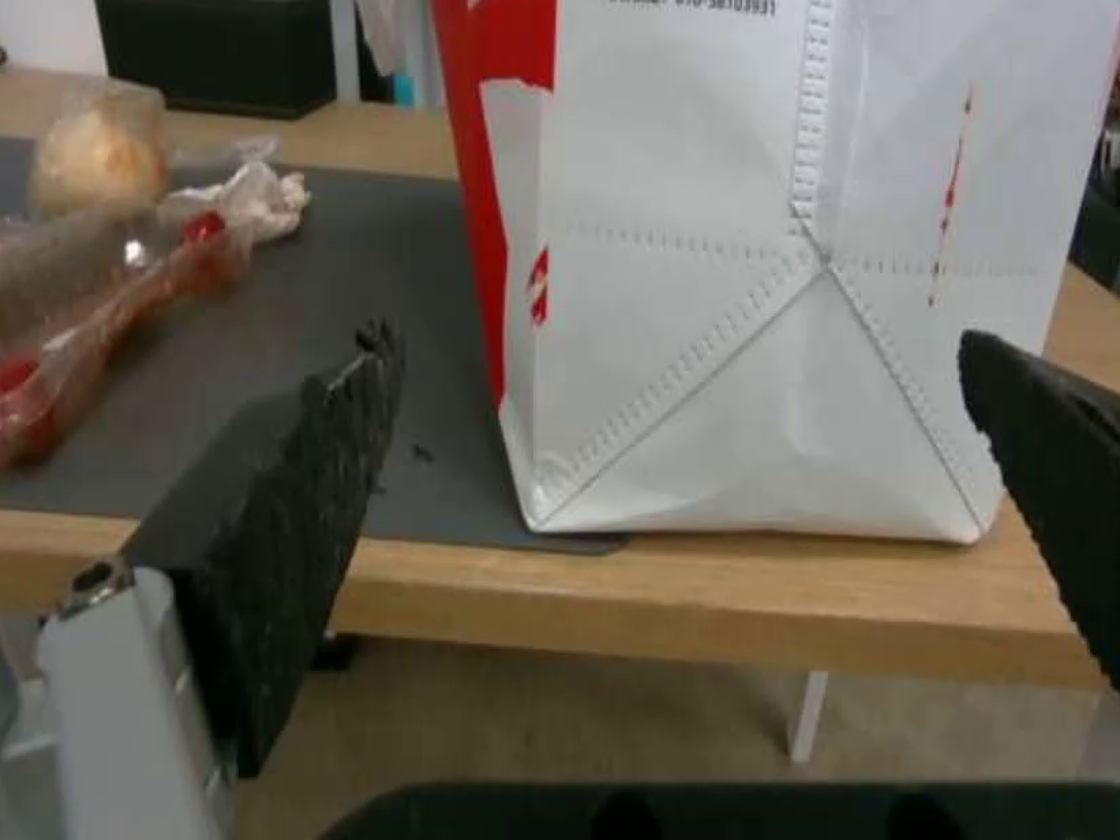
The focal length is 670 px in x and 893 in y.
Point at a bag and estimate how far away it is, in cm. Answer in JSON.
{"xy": [782, 199], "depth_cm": 23.5}
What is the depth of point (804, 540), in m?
0.284
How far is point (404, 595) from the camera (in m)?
0.253
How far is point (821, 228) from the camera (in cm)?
23.6
